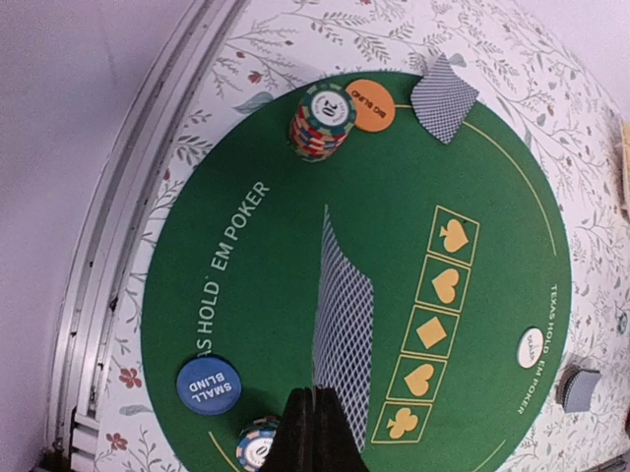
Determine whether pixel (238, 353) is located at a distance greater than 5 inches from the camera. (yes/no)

Yes.

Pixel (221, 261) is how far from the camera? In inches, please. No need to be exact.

Around 9 inches.

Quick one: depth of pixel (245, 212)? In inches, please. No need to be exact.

Around 9 inches.

